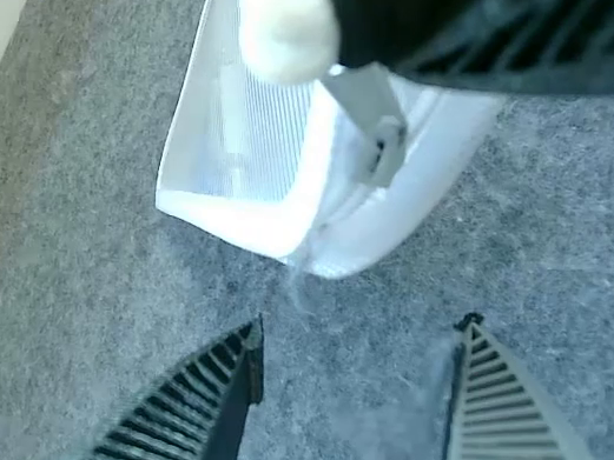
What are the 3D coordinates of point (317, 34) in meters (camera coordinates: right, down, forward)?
(0.001, -0.025, 0.070)

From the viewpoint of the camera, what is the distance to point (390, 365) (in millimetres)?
209

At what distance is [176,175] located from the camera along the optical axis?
0.902ft

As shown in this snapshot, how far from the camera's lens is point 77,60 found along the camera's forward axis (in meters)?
0.355

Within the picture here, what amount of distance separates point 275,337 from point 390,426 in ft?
0.206

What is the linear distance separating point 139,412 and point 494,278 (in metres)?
0.144

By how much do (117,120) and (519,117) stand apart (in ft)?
0.746

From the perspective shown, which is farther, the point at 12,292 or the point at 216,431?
the point at 12,292

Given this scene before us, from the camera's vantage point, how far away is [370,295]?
8.61 inches

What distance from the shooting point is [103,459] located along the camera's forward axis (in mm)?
82

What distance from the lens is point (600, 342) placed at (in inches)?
7.02

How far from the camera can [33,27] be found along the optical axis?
39.1 cm

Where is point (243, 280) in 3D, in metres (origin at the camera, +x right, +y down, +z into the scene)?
(-0.030, 0.024, 0.251)

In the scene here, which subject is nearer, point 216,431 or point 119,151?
point 216,431

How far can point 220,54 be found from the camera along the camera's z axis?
278mm

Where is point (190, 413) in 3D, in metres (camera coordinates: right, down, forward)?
(-0.021, 0.034, 0.095)

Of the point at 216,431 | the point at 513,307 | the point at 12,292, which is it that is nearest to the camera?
the point at 216,431

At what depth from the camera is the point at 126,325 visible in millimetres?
283

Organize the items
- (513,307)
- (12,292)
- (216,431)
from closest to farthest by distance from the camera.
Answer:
(216,431) → (513,307) → (12,292)

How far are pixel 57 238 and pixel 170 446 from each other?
0.915 ft

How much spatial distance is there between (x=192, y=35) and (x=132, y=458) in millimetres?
267

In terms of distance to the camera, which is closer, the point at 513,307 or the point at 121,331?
the point at 513,307

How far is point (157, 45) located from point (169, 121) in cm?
5.3
